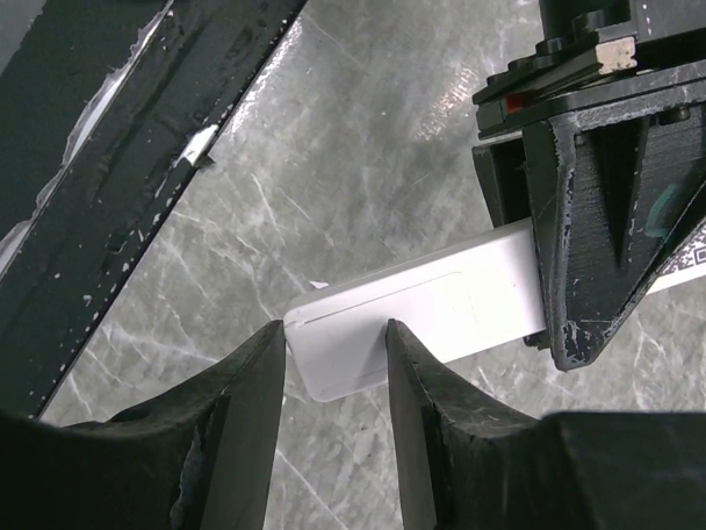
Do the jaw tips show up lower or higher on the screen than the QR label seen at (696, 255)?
lower

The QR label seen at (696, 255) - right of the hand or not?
yes

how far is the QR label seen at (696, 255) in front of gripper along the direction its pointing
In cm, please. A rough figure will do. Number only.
2

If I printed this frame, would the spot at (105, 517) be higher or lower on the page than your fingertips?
lower

